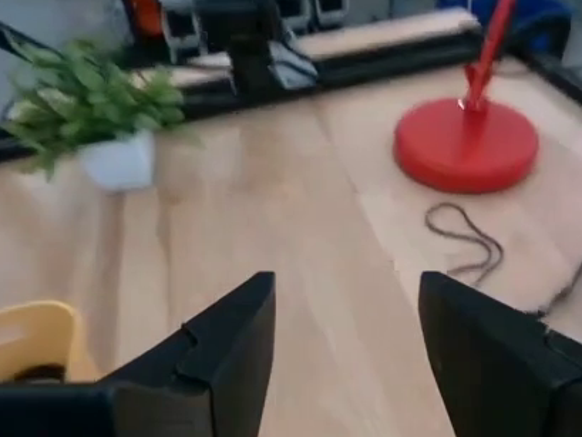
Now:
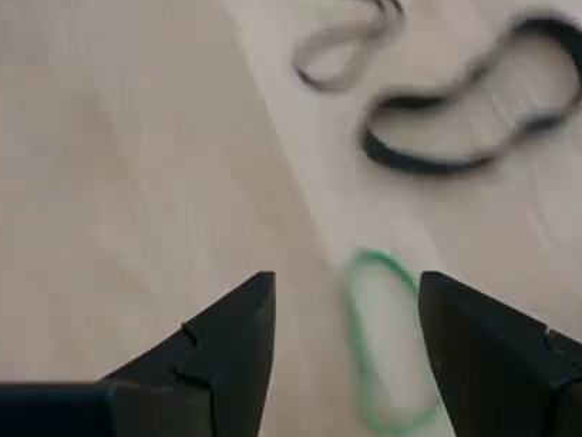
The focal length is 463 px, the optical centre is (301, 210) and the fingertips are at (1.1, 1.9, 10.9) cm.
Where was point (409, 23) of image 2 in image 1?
[507, 260]
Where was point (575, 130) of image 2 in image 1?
out of view
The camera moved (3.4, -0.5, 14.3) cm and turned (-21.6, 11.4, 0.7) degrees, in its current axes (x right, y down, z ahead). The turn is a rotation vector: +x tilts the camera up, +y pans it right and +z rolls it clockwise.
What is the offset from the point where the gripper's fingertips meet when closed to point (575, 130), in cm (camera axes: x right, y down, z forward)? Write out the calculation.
In image 1: out of view, so can't triangulate
Estimated depth ≈ 23.4 cm
Right of the camera ≈ 14.0 cm
Down from the camera ≈ -4.1 cm
From the fingertips = (right, down, depth) - fingertips = (14.0, -4.1, 23.4) - (1.1, 1.9, 10.9) = (12.9, -6.0, 12.5) cm
Is that point where the fingertips would close? no
